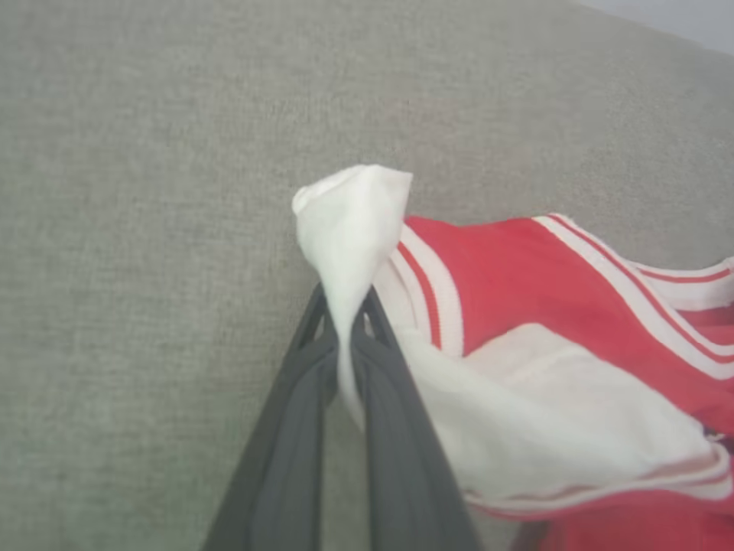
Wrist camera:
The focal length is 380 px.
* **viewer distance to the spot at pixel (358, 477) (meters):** 0.137
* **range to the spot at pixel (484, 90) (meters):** 0.222
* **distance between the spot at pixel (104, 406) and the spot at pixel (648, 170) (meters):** 0.306
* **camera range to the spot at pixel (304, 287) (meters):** 0.151
